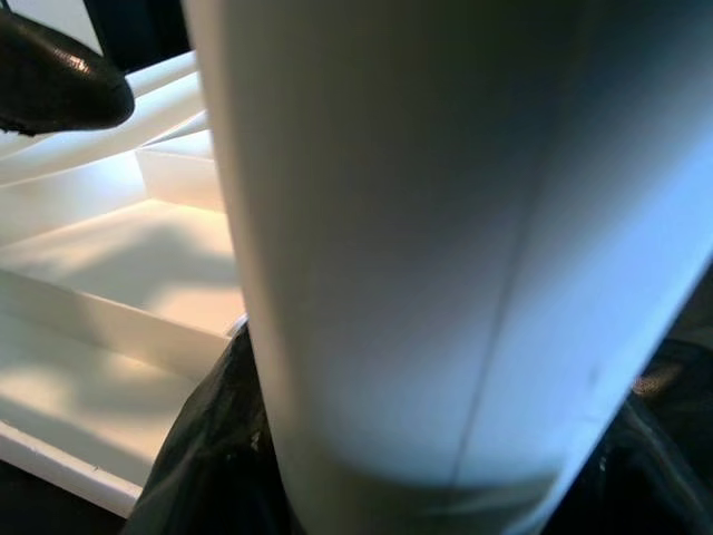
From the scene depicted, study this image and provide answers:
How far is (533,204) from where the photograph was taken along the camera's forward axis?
0.142ft

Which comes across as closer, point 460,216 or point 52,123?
point 460,216

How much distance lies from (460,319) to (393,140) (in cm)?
2.0

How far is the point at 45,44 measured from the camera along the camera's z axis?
100 mm

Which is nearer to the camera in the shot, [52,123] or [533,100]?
[533,100]

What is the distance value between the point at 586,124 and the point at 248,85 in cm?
3.3

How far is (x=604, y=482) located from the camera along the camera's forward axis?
5.8 cm

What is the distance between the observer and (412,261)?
4.6 cm

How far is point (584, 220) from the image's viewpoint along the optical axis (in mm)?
44

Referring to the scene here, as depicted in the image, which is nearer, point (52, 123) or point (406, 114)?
point (406, 114)

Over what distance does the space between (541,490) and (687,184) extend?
0.040m

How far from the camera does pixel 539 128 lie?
4.0cm

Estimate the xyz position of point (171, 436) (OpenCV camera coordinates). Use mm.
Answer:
(-26, 24, 61)

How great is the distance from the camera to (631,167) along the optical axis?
0.140 feet

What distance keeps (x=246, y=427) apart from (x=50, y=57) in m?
0.097

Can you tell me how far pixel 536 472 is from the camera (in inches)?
2.19

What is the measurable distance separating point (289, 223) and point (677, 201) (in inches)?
1.62

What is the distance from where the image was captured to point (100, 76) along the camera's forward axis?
0.103 m

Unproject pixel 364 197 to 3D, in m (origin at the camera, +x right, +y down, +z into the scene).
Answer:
(0.001, -0.007, 0.045)

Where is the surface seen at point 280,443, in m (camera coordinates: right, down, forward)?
(-0.011, 0.025, 0.061)
